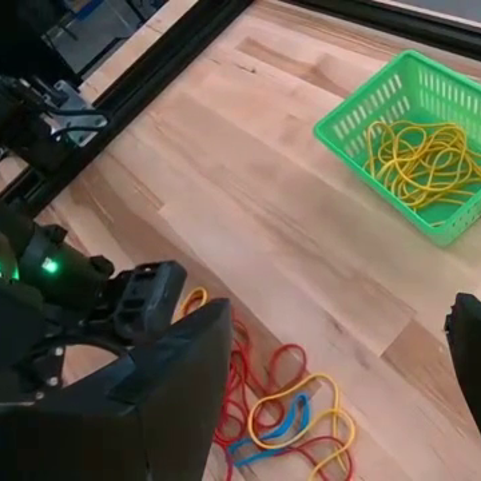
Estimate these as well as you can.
Q: What's the forward offset of the green basket at (x=418, y=92) from the fingertips along the tool axis?
A: About 0.322 m.
Q: Compared with the jaws, is the green basket at (x=418, y=92) on the left or the right?
A: Right.
Q: In the wrist camera's image, what's the vertical gap between the green basket at (x=418, y=92) and the gripper's pointing direction?
A: Up by 0.044 m.
